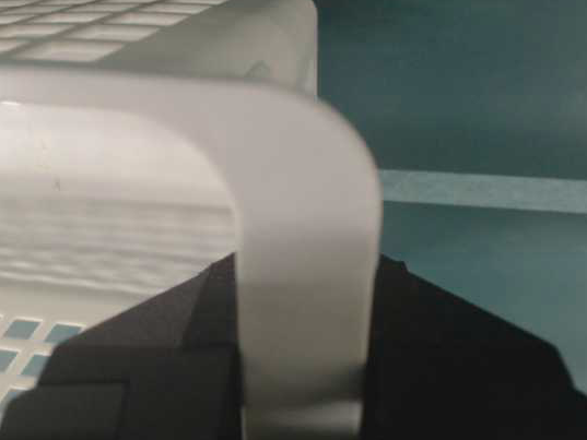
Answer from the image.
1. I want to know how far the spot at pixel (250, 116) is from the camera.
86 millimeters.
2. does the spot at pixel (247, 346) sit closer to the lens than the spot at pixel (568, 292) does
Yes.
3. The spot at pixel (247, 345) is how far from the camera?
101 millimeters.
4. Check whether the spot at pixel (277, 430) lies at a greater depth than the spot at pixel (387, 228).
No.
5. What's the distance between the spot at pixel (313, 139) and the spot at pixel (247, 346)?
32 millimeters.
